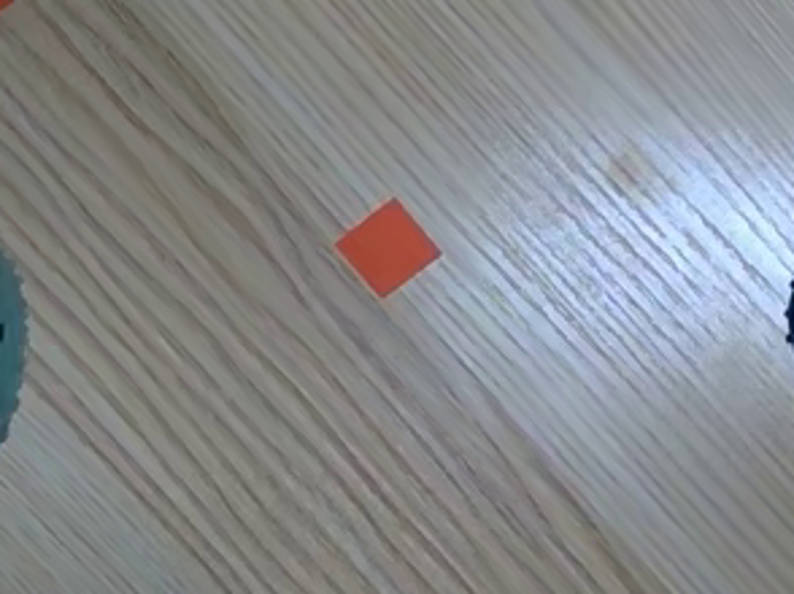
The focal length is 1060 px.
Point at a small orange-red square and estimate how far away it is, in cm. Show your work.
Position in the image: (387, 247)
Opposite edges: (357, 272), (418, 223)
Apparent span = √((418 - 357)² + (272 - 223)²) = 78 px
Actual span ≈ 2.0 cm
Depth = focal length · actual span / apparent span = 1060 · 2.0 / 78 = 27.2 cm
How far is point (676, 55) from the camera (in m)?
0.30
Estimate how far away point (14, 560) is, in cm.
23.8
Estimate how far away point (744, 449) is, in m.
0.29
